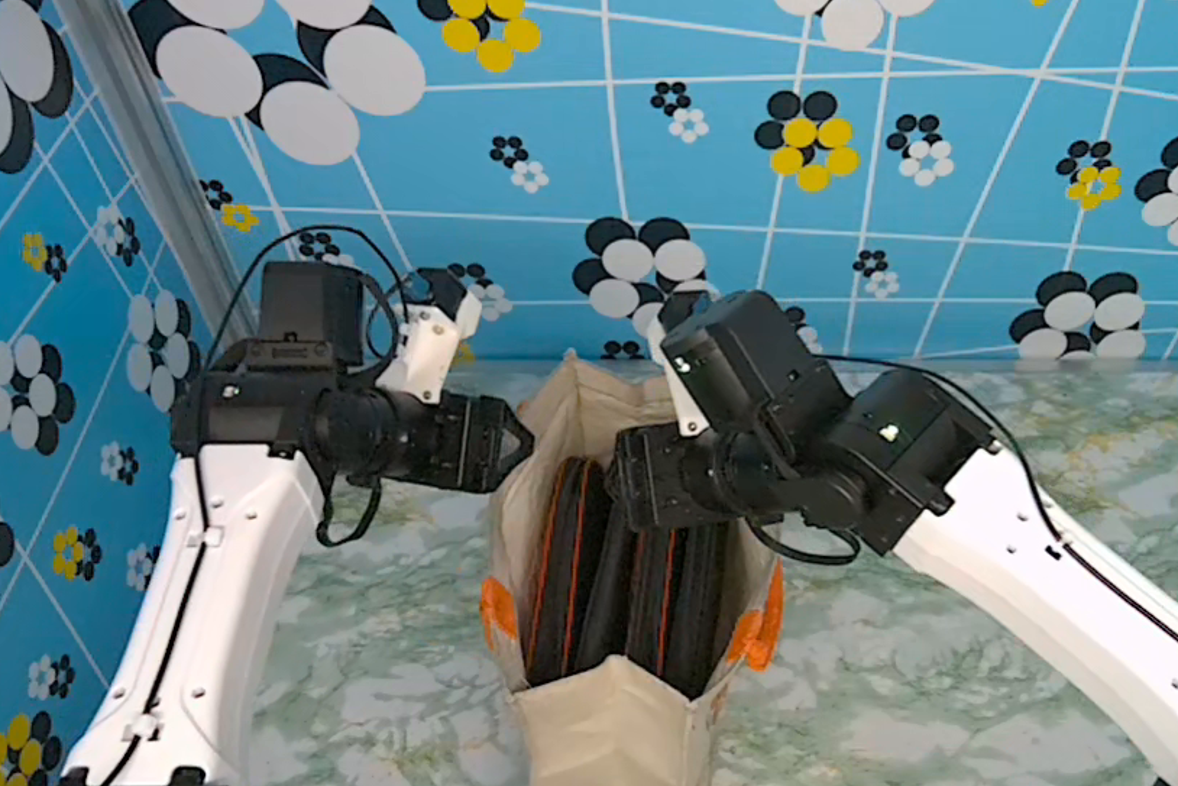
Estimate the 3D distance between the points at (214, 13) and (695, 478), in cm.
65.7
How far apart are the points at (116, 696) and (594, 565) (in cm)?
43.4
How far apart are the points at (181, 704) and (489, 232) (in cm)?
76.8
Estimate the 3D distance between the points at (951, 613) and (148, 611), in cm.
73.8
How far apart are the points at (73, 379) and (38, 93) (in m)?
0.238
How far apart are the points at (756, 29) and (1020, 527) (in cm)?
62.5
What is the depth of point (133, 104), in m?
0.972
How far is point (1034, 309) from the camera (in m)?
1.219
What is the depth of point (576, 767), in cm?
79.7
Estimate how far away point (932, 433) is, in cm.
52.3
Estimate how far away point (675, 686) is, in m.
0.696
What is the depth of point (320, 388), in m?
0.580
